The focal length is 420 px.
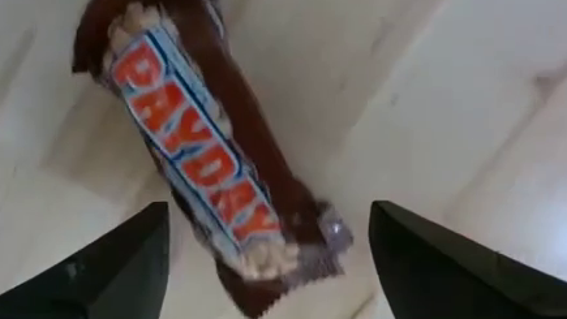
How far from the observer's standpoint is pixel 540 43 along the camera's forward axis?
0.424 feet

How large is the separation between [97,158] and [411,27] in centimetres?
9.8

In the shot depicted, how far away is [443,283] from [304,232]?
0.039m

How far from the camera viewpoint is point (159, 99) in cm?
9.2

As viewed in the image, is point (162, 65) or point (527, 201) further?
point (527, 201)

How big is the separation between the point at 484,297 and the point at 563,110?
0.303ft

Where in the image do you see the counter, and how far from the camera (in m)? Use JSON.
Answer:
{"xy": [505, 90], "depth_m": 0.132}

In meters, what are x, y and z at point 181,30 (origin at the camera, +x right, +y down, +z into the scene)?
(-0.022, -0.028, 0.090)

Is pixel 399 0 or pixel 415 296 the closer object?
pixel 415 296

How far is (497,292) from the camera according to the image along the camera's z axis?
0.069 meters

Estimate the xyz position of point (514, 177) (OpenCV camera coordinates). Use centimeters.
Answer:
(7.3, 0.6, 14.2)

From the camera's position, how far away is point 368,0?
11.8cm

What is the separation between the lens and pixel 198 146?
0.097m

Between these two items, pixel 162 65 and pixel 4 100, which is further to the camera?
pixel 4 100

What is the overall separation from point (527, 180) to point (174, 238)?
114mm

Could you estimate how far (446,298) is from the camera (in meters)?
0.080

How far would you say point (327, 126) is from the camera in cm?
12.8

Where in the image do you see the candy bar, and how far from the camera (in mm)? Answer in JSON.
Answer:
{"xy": [205, 175], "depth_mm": 100}

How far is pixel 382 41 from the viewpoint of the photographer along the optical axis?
0.122 meters
